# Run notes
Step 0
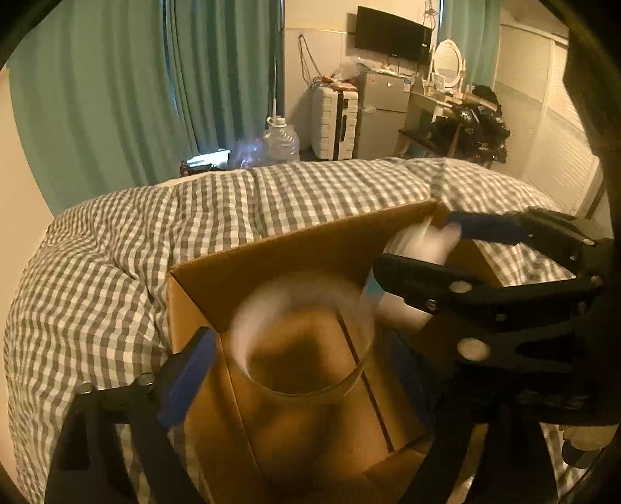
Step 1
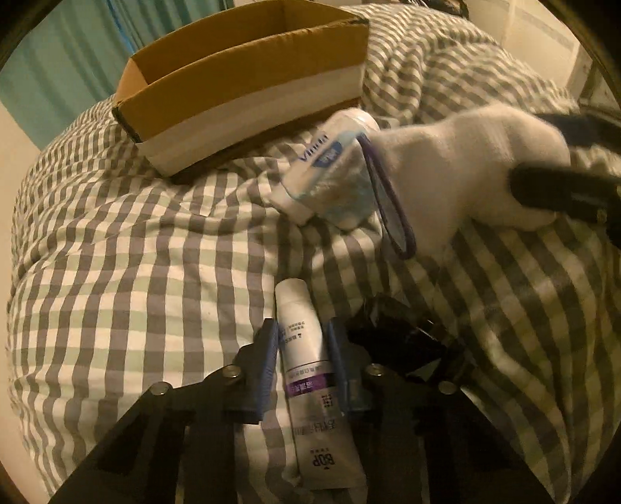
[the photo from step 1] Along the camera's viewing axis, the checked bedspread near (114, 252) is 0.107m out.
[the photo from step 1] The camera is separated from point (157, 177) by 0.174m.
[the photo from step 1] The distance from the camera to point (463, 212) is 0.081m.
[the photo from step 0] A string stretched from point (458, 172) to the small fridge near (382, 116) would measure 1.584m.
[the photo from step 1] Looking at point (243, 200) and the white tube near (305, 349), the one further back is point (243, 200).
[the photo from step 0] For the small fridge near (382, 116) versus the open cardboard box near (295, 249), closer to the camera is the open cardboard box.
